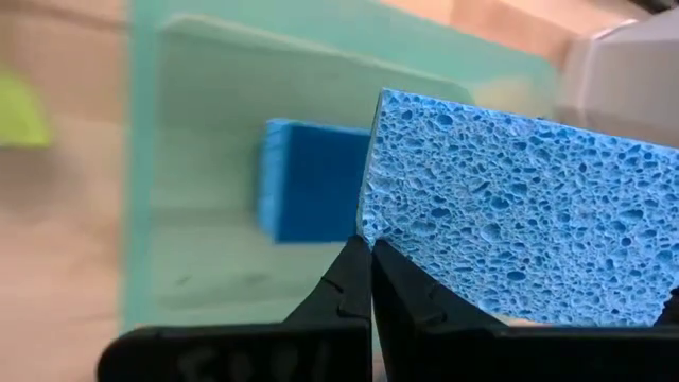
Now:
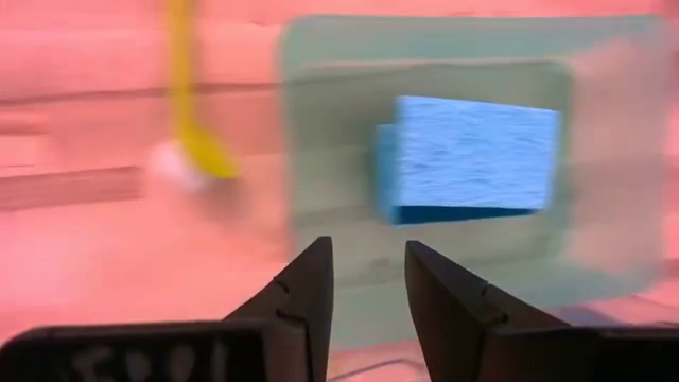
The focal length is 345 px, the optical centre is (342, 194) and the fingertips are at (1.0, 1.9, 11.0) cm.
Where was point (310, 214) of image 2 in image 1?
[164, 212]
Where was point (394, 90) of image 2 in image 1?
[292, 81]
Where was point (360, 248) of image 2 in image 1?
[231, 259]
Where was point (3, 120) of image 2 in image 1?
out of view
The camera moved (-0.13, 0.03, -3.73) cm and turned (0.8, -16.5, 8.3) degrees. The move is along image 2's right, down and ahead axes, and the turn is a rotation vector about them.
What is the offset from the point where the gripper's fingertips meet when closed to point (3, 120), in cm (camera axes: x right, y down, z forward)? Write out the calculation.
Same point in image 1: out of view, so can't triangulate
Depth by eye ≈ 20.9 cm
Right of the camera ≈ -20.8 cm
Down from the camera ≈ -4.6 cm
From the fingertips = (right, down, depth) - fingertips = (-20.8, -4.6, 20.9) - (1.0, 1.9, 11.0) = (-21.8, -6.5, 9.9) cm
Between the fingers? no
